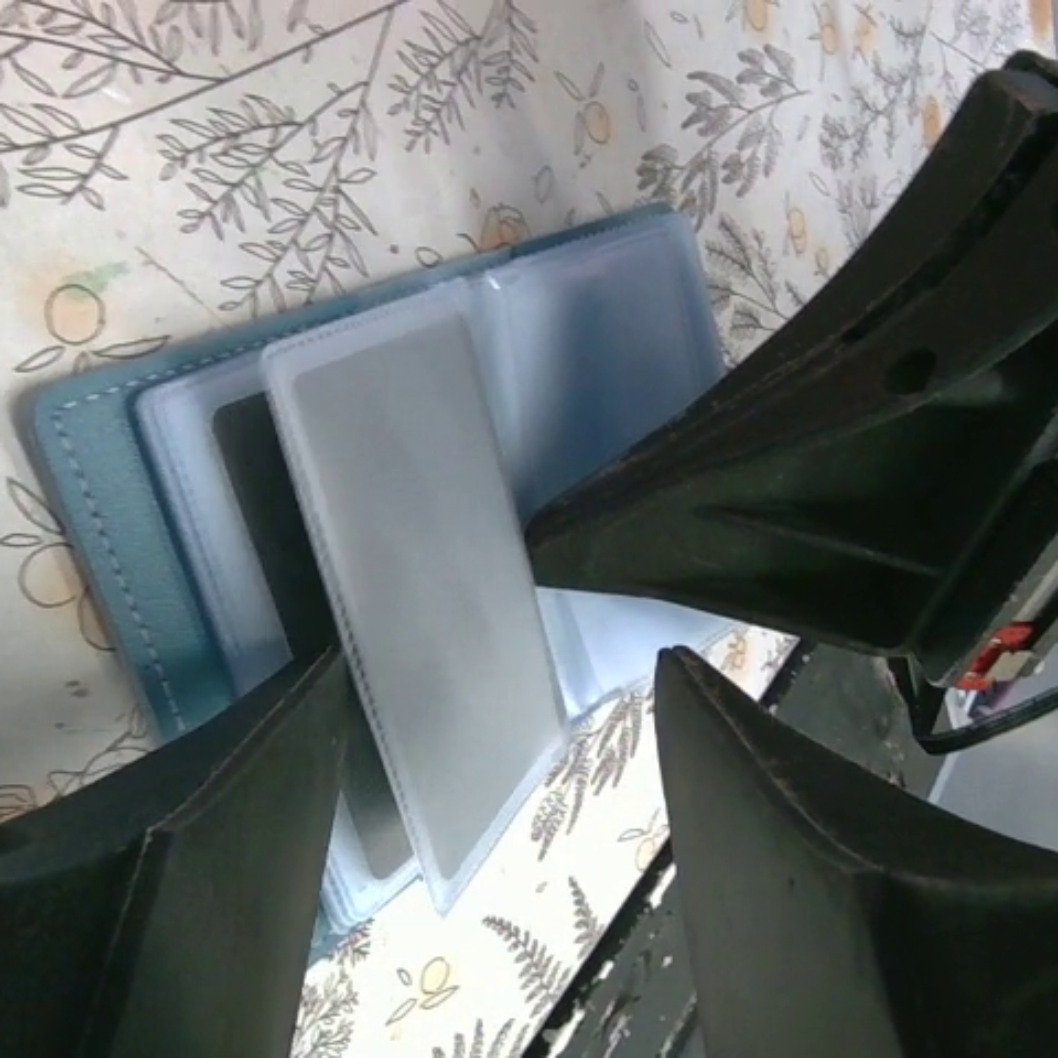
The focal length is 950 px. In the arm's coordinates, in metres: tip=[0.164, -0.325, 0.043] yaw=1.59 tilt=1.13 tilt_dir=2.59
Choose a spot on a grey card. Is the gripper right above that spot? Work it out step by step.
Grey card: pixel (404, 552)
Where the gripper would land: (436, 649)
Offset right in the picture ≈ -0.008 m
Offset up in the picture ≈ 0.016 m
Picture right, in the arm's axes = (cos(yaw), sin(yaw)) = (cos(1.59), sin(1.59)) = (-0.019, 1.000)
Picture up, in the arm's axes = (-sin(yaw), cos(yaw)) = (-1.000, -0.019)
Move = offset right × picture right + offset up × picture up = -0.008 × (-0.019, 1.000) + 0.016 × (-1.000, -0.019) = (-0.016, -0.008) m
New position = tip + move = (0.164, -0.325) + (-0.016, -0.008) = (0.148, -0.333) m
Length of the move = √((-0.016)² + (-0.008)²) = 0.018 m
Lined up (within 0.02 m)? 0.018 < 0.02, so yes
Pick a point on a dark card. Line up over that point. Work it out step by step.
Dark card: pixel (247, 499)
Where the gripper would land: (436, 649)
Offset right in the picture ≈ -0.031 m
Offset up in the picture ≈ 0.024 m
Picture right, in the arm's axes = (cos(yaw), sin(yaw)) = (cos(1.59), sin(1.59)) = (-0.019, 1.000)
Picture up, in the arm's axes = (-sin(yaw), cos(yaw)) = (-1.000, -0.019)
Move = offset right × picture right + offset up × picture up = -0.031 × (-0.019, 1.000) + 0.024 × (-1.000, -0.019) = (-0.023, -0.031) m
New position = tip + move = (0.164, -0.325) + (-0.023, -0.031) = (0.141, -0.356) m
Length of the move = √((-0.023)² + (-0.031)²) = 0.039 m
Lined up before moving (within 0.02 m)? 0.039 ≥ 0.02, so no
